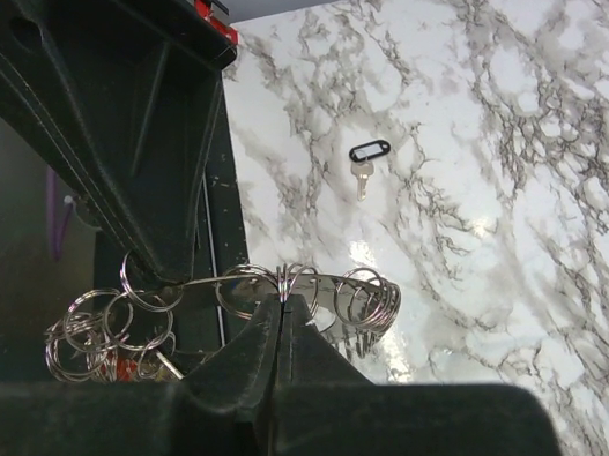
The surface at (507, 246) has a depth from the camera of 45.0 cm.
Measured from the camera, the surface at (448, 77) is 56.5 cm away.
The camera depth at the surface at (529, 8) is 61.2 cm.
Relative to the surface at (589, 281), the surface at (250, 137) is further back by 12.4 cm.
